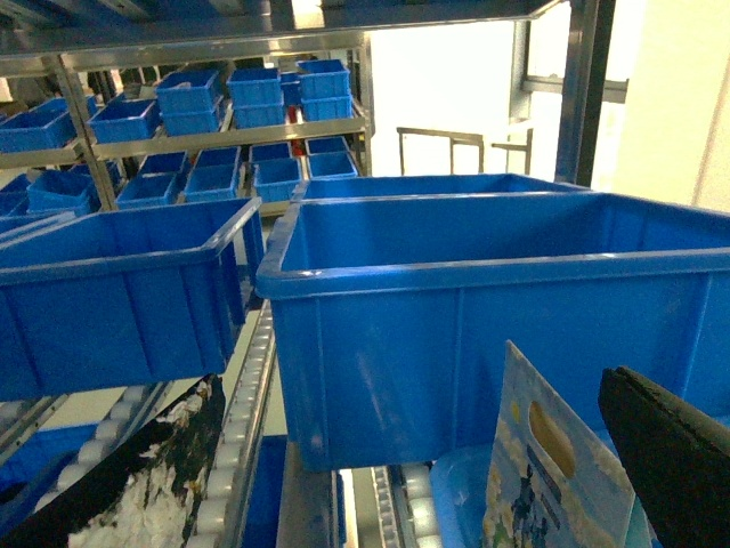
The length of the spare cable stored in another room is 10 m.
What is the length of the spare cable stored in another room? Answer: The spare cable is 10 m long.
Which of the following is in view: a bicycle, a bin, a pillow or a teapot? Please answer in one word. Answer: Bin
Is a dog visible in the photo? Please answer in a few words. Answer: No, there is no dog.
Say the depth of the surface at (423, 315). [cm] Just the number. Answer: 32.2
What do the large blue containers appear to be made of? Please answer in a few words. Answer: They appear to be plastic.
